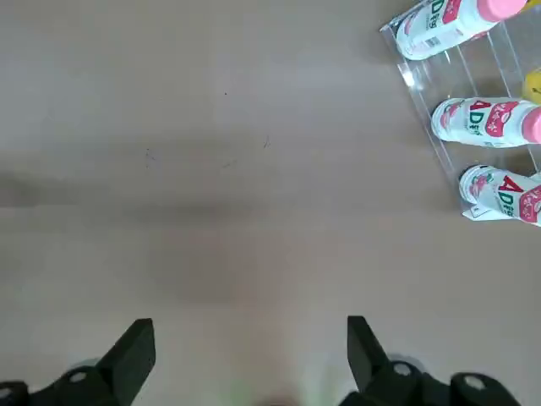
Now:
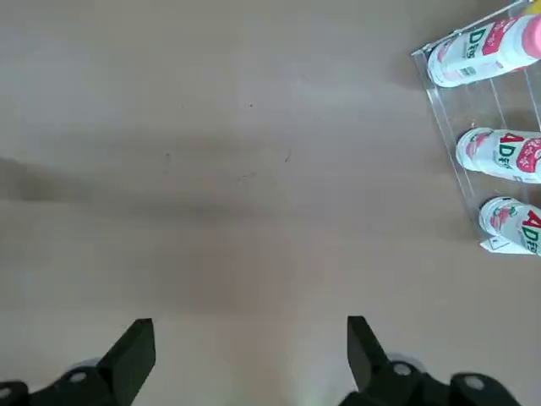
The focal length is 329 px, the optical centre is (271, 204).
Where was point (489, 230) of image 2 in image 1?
[469, 199]
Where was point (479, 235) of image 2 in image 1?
[461, 205]
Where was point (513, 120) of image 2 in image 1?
[484, 87]
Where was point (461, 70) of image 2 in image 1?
[427, 41]
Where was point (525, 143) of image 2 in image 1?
[492, 108]
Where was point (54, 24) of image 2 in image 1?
[20, 26]
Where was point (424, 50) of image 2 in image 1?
[391, 24]
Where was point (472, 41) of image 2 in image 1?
[433, 11]
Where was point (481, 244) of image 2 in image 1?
[463, 213]
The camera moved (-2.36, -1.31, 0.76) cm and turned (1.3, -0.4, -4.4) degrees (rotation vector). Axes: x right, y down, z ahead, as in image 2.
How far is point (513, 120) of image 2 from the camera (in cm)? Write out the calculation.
In image 1: (484, 87)
Lens distortion: small
Without the rotation = (484, 87) rotated by (-1.3, 0.4, 4.4) degrees = (494, 111)
Shift in x = 494 - 513 = -19 px
Pixels from centre = 494 - 271 = 223 px
Depth = (focal length * move right - pixels from centre * move ahead) / shift = (329 * (-2.36) - 223 * 0.76) / (-19) = (-776.44 - 169.48) / (-19) = -945.92 / (-19) = 49.8 cm
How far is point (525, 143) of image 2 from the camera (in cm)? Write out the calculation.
In image 1: (492, 108)
Lens distortion: small
Without the rotation = (492, 108) rotated by (-1.3, 0.4, 4.4) degrees = (500, 133)
Shift in x = 500 - 525 = -25 px
Pixels from centre = 500 - 271 = 229 px
Depth = (focal length * move right - pixels from centre * move ahead) / shift = (329 * (-2.36) - 229 * 0.76) / (-25) = (-776.44 - 174.04) / (-25) = -950.48 / (-25) = 38.0 cm
